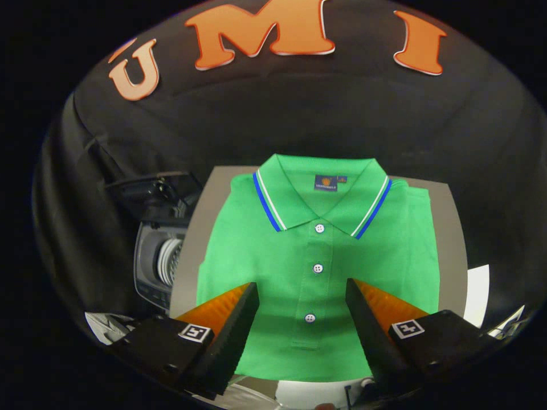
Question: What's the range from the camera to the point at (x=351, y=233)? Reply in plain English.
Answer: Along the camera's viewing axis, the point at (x=351, y=233) is 21.2 centimetres out.

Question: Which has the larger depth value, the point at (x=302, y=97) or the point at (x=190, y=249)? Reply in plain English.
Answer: In terms of distance to the camera, between the point at (x=302, y=97) and the point at (x=190, y=249) the larger belongs to the point at (x=302, y=97).

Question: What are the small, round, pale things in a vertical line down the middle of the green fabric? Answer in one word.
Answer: Buttons

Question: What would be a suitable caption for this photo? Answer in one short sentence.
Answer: A gripper with black and orange fingers hovers over a neatly laid green polo shirt.

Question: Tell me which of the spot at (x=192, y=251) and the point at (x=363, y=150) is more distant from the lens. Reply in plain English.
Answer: Of the spot at (x=192, y=251) and the point at (x=363, y=150), the one with the larger depth is the point at (x=363, y=150).

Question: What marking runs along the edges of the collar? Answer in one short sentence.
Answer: Blue and white stripes run along the collar's edges.

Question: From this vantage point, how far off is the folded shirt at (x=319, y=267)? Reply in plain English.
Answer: The folded shirt at (x=319, y=267) sits 19.6 centimetres from the camera.

